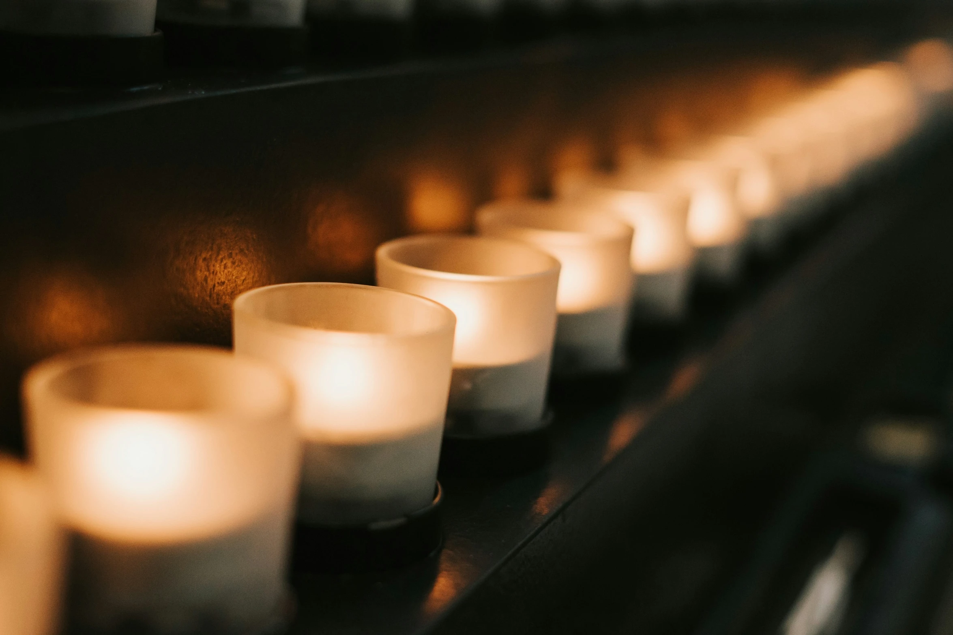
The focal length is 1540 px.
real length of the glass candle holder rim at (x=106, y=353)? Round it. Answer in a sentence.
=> The physical length of the glass candle holder rim at (x=106, y=353) comes to roughly 6 cm.
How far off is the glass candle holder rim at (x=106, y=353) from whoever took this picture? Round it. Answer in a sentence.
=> Seen from the camera, the glass candle holder rim at (x=106, y=353) lies at a depth of 35 cm.
